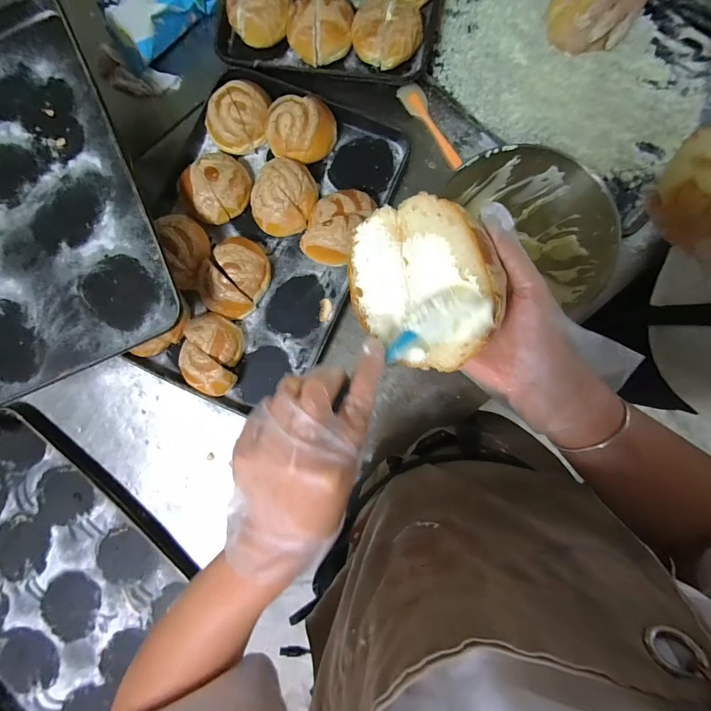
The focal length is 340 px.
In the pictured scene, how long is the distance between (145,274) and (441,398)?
54.8 cm

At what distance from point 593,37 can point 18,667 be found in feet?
5.007

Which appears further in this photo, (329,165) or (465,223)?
(329,165)

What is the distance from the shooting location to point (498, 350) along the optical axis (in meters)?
0.272

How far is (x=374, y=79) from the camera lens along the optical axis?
64.8cm

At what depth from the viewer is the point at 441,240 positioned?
24.5 centimetres

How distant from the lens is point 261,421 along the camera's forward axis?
8.69 inches

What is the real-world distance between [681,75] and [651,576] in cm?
87.5

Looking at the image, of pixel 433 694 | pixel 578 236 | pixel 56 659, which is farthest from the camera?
pixel 56 659

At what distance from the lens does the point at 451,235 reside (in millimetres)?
239

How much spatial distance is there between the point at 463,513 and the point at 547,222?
0.465 m

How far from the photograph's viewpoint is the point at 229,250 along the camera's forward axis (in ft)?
1.983

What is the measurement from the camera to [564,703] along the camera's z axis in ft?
0.489

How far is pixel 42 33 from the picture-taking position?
1.829ft

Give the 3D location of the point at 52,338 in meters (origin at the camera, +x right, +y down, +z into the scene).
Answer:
(-0.497, -0.029, 0.559)

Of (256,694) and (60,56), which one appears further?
(60,56)

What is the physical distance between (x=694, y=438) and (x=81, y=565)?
2035 mm

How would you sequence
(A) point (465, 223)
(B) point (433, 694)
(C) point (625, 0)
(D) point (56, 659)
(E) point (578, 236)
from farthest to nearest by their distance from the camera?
1. (D) point (56, 659)
2. (C) point (625, 0)
3. (E) point (578, 236)
4. (A) point (465, 223)
5. (B) point (433, 694)

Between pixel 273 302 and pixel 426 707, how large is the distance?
598 mm

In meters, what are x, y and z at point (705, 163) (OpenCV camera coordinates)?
(0.289, -0.158, 0.281)

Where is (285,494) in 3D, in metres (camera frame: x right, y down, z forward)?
(-0.043, 0.085, 0.210)

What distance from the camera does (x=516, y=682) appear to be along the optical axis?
15.6 cm

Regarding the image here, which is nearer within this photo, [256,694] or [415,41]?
[256,694]
